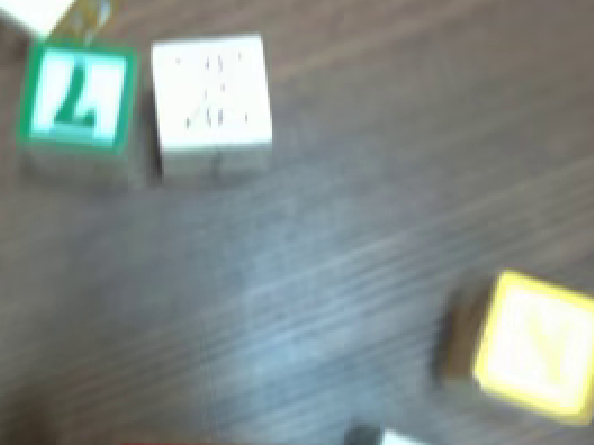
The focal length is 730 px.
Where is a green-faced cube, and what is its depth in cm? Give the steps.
Position in the image: (77, 140)
Edge pixels: (79, 46), (79, 178)
Size in pixels = 178 - 46 = 132 px
True size ≈ 3.7 cm
Depth = focal length * true size / size in pixels = 730 * 3.7 / 132 = 20.5 cm
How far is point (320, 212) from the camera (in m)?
0.22
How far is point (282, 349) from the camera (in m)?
0.22
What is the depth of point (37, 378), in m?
0.21
